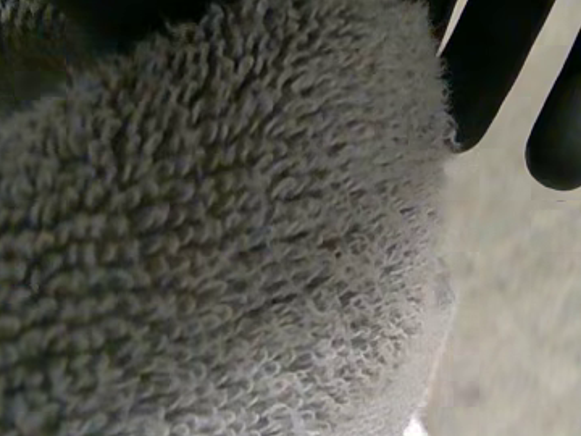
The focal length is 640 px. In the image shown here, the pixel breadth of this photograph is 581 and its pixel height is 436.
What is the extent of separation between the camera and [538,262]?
2.195 ft

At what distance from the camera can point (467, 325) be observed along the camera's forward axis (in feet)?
2.33

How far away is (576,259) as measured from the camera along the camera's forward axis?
648 mm

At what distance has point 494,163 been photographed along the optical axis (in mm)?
699

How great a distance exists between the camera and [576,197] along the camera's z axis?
2.132 feet

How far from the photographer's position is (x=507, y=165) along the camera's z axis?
691 mm

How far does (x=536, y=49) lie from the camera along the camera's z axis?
0.68 meters

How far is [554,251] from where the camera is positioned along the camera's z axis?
661 millimetres

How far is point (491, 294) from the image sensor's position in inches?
27.38
